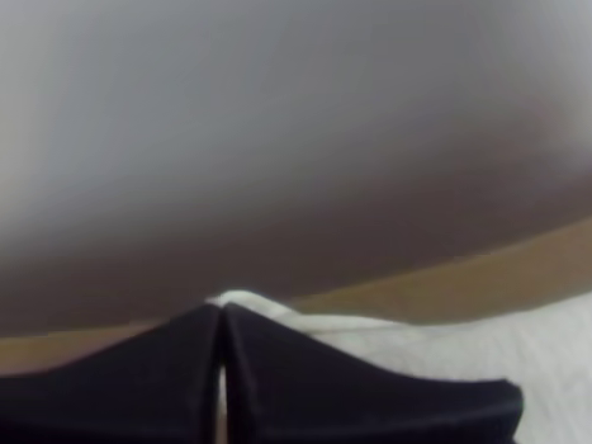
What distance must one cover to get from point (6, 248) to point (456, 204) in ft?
1.262

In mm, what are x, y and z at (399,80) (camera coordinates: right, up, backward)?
(70, 90, -268)

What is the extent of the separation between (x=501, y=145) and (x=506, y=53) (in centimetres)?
8.7

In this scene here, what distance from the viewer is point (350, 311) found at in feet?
0.652

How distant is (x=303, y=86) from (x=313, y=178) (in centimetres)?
7.6

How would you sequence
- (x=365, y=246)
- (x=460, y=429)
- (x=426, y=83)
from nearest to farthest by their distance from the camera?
(x=460, y=429)
(x=426, y=83)
(x=365, y=246)

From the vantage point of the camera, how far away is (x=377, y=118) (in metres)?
0.286

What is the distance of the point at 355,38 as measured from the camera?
0.783 feet

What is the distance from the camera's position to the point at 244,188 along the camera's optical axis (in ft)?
0.996

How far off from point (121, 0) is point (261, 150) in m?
0.131

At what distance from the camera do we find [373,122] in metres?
0.288

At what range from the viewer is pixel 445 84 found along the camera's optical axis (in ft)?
0.912

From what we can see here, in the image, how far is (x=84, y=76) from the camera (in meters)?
0.214

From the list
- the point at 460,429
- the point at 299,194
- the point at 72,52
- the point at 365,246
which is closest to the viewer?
the point at 460,429

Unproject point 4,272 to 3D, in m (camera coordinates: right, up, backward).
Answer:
(-0.244, -0.046, -0.309)

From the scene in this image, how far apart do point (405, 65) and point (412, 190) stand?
0.116 m

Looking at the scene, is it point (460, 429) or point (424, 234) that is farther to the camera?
point (424, 234)

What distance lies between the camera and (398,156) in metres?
0.317

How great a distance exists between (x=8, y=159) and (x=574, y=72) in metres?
0.434

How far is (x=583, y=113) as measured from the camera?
0.332 metres

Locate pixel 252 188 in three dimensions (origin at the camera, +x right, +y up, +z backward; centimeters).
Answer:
(-3.0, 2.4, -30.6)

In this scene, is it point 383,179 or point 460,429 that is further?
point 383,179
